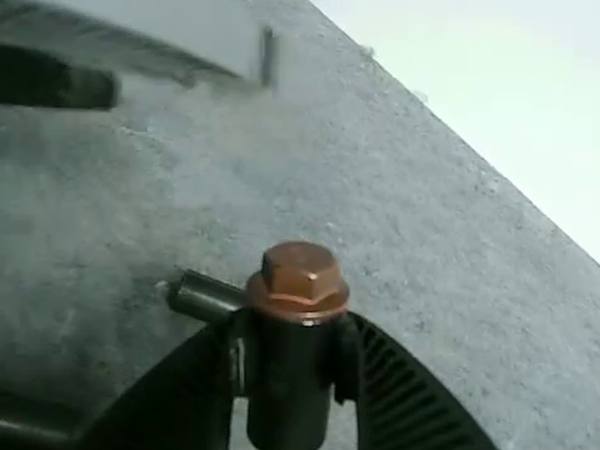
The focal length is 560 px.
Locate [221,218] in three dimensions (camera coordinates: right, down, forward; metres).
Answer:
(-0.037, -0.003, 0.268)

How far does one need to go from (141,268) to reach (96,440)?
15.0cm

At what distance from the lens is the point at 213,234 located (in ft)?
0.849

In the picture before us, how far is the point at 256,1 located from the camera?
44.1cm

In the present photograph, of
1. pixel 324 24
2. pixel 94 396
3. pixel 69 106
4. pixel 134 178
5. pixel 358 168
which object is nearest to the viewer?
pixel 69 106

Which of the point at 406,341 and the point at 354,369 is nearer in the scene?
the point at 354,369

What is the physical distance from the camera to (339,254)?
0.290 m

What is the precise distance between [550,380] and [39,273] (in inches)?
10.14

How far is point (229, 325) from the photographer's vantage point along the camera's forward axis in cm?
11.7

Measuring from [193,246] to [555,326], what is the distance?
0.229 meters

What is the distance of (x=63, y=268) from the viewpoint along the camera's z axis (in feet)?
0.701

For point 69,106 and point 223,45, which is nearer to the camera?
point 223,45

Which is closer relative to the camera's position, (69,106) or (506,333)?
(69,106)

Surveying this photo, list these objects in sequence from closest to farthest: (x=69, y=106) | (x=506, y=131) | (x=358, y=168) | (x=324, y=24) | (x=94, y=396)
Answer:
(x=69, y=106)
(x=94, y=396)
(x=358, y=168)
(x=506, y=131)
(x=324, y=24)

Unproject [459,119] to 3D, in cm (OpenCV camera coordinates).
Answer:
(12.8, -8.5, 44.7)

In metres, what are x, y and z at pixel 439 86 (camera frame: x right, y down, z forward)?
(0.112, -0.111, 0.449)

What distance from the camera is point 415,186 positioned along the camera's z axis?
1.216 feet

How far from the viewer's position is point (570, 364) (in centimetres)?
32.2

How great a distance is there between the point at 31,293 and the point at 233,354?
123 millimetres

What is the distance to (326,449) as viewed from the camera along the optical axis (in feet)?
0.703

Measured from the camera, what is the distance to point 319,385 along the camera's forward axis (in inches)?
4.70

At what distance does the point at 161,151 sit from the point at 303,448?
0.188 meters

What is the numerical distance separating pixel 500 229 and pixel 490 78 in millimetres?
123
